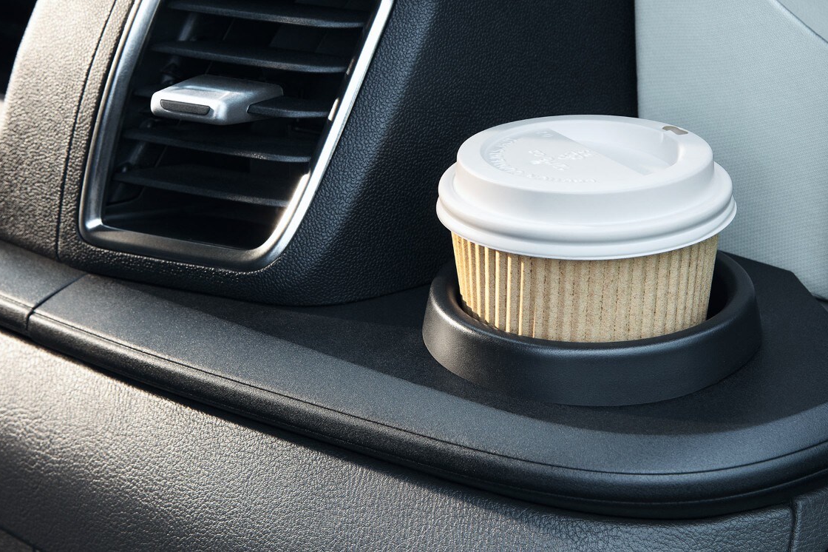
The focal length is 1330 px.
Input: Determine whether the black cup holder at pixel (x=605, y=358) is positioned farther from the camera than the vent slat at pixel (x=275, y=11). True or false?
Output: False.
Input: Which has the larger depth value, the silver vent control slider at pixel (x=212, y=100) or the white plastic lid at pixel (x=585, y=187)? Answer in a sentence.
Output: Comparing the white plastic lid at pixel (x=585, y=187) and the silver vent control slider at pixel (x=212, y=100), the more distant object is the silver vent control slider.
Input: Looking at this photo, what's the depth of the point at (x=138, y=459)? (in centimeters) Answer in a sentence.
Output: In camera coordinates, the point at (x=138, y=459) has a depth of 43.3 cm.
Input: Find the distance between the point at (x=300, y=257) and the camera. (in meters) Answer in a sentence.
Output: The point at (x=300, y=257) has a depth from the camera of 0.450 m.
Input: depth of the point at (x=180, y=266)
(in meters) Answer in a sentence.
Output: In this image, the depth of the point at (x=180, y=266) is roughly 0.464 m.
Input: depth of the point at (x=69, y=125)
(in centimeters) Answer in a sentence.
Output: From where the picture was taken, the point at (x=69, y=125) is about 47.6 cm away.
